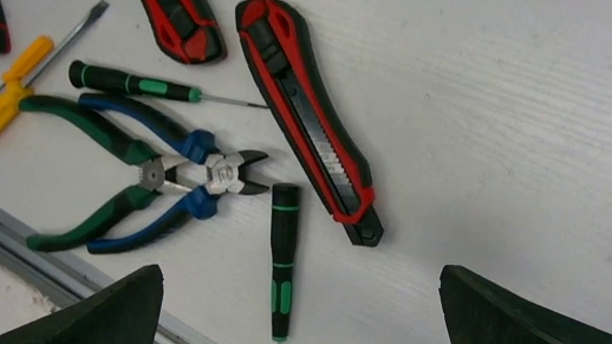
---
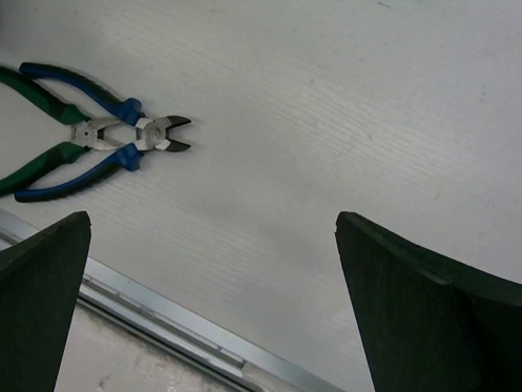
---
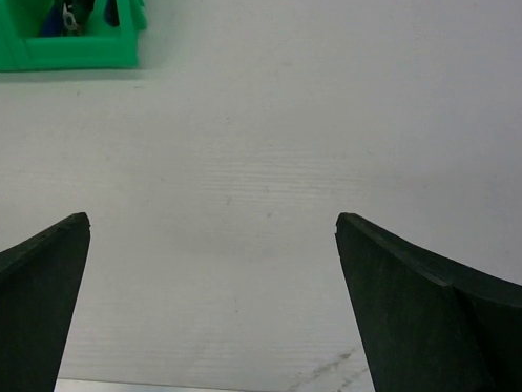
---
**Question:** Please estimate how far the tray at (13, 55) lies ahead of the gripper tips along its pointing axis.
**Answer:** 255 mm

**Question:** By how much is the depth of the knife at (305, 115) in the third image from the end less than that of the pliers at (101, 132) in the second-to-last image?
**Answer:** 60 mm

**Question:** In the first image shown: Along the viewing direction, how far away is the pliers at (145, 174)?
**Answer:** 302 mm

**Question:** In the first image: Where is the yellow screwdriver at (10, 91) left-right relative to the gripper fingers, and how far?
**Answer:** left: 213 mm

